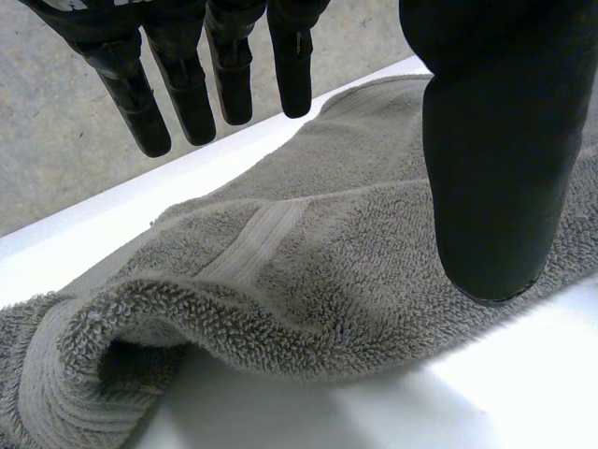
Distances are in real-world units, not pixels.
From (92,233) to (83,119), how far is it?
0.861 ft

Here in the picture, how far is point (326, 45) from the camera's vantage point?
2.538ft

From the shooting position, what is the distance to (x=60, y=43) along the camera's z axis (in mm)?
562

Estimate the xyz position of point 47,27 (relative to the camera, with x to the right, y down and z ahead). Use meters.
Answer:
(-0.382, -0.302, 0.550)

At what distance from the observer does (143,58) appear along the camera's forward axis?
24.50 inches

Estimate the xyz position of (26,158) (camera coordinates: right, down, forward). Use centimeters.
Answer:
(-43.9, -11.1, 58.4)

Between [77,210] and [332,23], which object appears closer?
[77,210]

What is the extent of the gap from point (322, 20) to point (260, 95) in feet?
0.681

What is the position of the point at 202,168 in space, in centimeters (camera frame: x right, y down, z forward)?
(-15.1, -9.1, 56.8)

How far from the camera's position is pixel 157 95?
65.0cm

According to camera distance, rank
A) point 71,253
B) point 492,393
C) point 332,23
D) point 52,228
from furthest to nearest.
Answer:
point 332,23, point 52,228, point 71,253, point 492,393

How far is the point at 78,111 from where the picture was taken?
599 millimetres

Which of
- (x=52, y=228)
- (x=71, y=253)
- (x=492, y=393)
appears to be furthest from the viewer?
(x=52, y=228)

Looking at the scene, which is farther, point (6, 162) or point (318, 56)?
point (318, 56)

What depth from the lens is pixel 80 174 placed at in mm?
627

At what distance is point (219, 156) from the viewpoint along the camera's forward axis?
1.973ft

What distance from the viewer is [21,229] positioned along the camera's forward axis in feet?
1.973

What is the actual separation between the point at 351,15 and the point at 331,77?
0.135m

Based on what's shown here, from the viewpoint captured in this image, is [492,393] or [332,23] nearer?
[492,393]

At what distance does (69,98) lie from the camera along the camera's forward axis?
58.8cm

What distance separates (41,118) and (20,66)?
0.247 feet

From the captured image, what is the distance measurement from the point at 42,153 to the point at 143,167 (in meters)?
0.154

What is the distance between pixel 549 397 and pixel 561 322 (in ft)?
0.141
